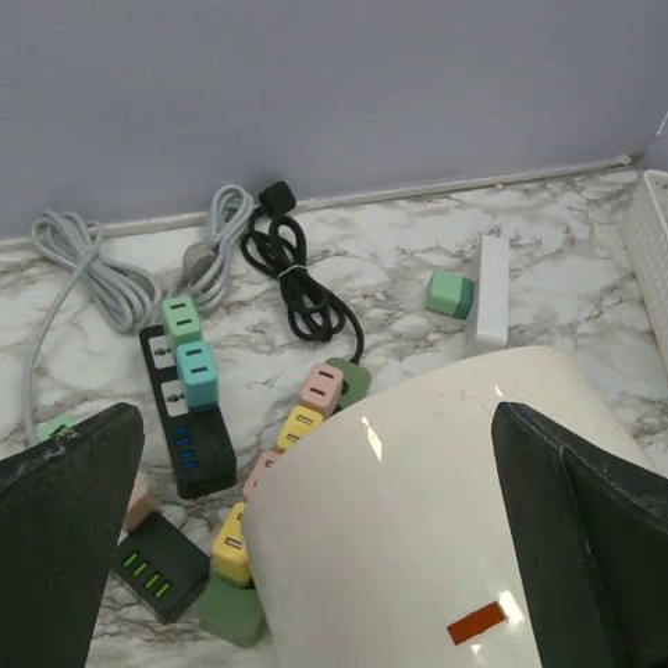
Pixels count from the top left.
Query: To close the sideways distance to the teal plug at pixel (198, 373), should the arm shift right or left as seen by the wrist camera?
Result: Left
Query: Which sits closer to the frame's right border: the cream drum or the mint plug at pixel (181, 319)?
Result: The cream drum
Query: If a spotlight sweeping sideways lit the teal plug at pixel (198, 373) first and then the cream drum, which way was it moving, right or left?
Result: Right
Query: Measuring the black power strip's sideways offset from the gripper along the camera's left-to-right axis, is it negative or positive?
Result: Negative
Query: If a robot cleared objects in order of distance from the camera, farthest first, would the black power strip be cleared before the cream drum?
Result: Yes
Query: If this were one lens of a stereo pair, which would show the larger disparity between left and right images: the cream drum or the black power strip?
Result: The cream drum
